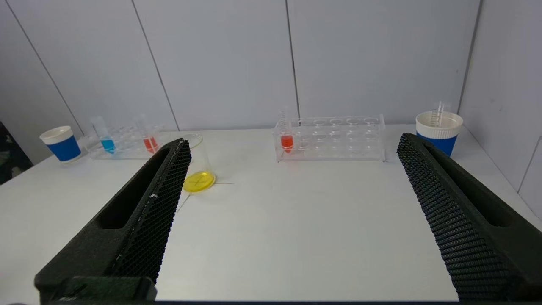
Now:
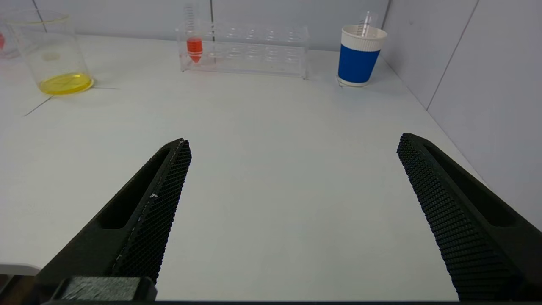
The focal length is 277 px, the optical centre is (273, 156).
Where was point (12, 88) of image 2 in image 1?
hidden
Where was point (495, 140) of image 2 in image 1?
out of view
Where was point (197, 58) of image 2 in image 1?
[289, 150]
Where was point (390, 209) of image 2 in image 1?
out of view
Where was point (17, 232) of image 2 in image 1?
out of view
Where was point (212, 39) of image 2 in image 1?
[299, 123]
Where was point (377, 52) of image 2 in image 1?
[454, 138]
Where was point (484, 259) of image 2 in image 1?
on the gripper
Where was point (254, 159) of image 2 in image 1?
[343, 253]
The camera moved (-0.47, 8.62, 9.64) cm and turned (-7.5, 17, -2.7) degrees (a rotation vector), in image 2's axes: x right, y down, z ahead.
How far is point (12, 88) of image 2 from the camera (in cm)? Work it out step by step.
In image 1: hidden, so can't triangulate
Depth ≈ 43.3 cm
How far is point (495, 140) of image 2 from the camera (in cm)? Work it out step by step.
In image 1: out of view, so can't triangulate
Depth ≈ 31.4 cm
